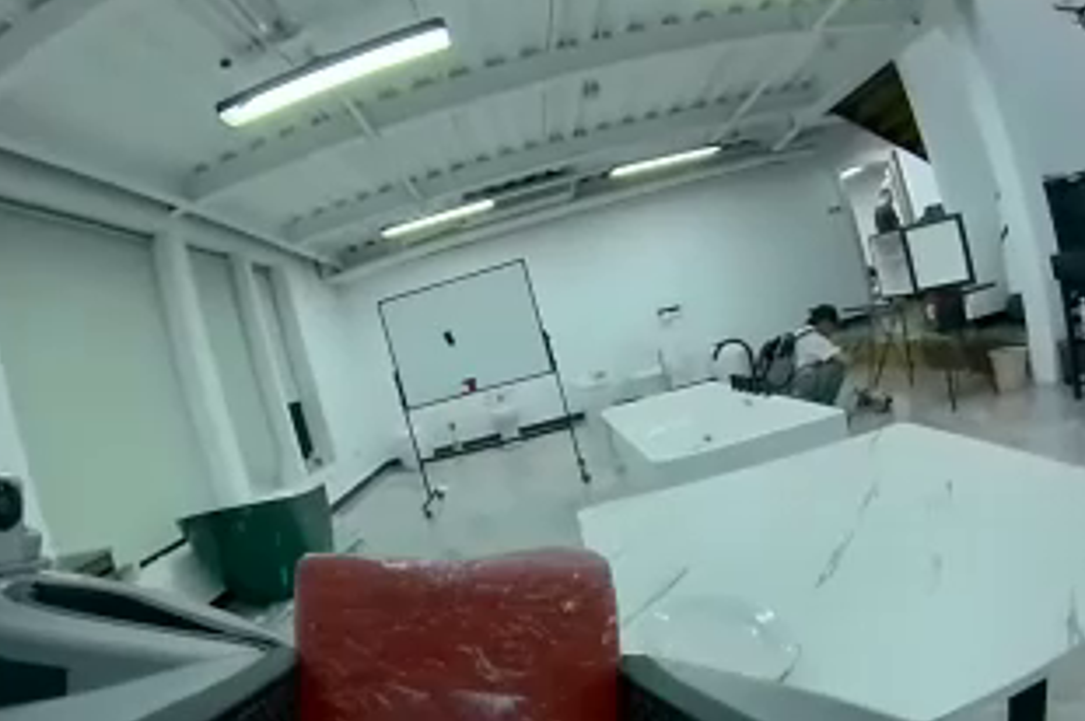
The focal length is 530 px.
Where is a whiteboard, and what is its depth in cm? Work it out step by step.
Pixel: (463, 337)
Edges: (395, 356), (536, 316)
Apparent size = √((536 - 395)² + (356 - 316)²) = 147 px
True size ≈ 116.5 cm
Distance = focal length × true size / apparent size = 530 × 116.5 / 147 = 420.0 cm
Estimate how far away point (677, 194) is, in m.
4.799
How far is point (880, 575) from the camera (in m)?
0.494
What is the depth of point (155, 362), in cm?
332.3
